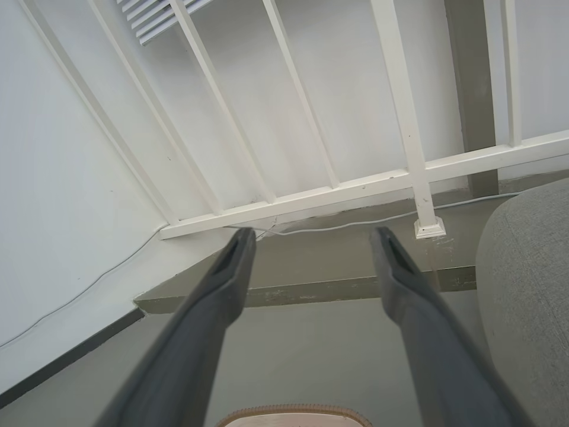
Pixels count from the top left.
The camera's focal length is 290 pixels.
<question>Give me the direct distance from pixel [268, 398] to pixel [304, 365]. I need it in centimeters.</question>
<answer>Approximately 10.0 cm.</answer>
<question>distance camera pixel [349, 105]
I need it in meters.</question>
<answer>Approximately 0.853 m.</answer>
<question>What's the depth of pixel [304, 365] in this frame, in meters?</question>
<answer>Approximately 0.641 m.</answer>
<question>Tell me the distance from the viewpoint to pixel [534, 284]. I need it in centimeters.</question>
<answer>Approximately 25.7 cm.</answer>
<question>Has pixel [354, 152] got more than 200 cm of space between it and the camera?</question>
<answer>No.</answer>
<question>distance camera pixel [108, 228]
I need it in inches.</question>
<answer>Approximately 37.5 in.</answer>
